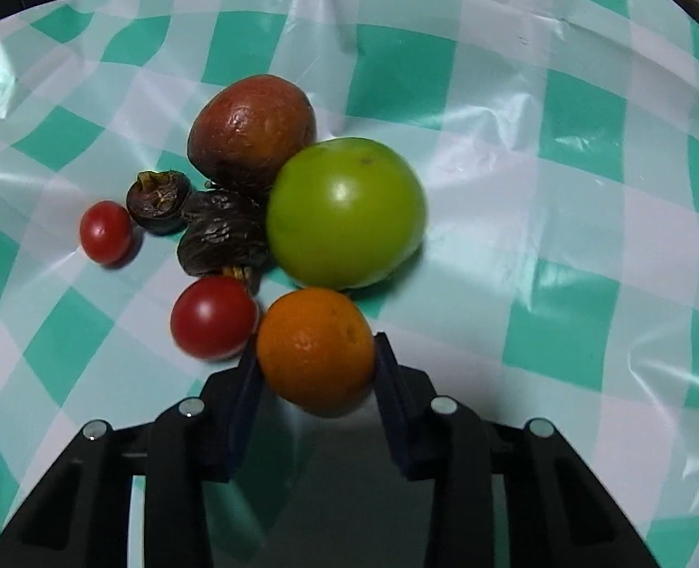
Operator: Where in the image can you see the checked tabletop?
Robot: (592, 133)
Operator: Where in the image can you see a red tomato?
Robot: (213, 317)
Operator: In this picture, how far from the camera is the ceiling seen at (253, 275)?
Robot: I can't spot any ceiling.
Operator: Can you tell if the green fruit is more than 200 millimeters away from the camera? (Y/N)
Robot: N
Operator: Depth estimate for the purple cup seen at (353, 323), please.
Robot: I'd need a view that shows the purple cup, and this one doesn't.
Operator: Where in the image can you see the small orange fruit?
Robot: (316, 350)
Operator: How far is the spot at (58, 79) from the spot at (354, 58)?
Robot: Around 241 millimeters
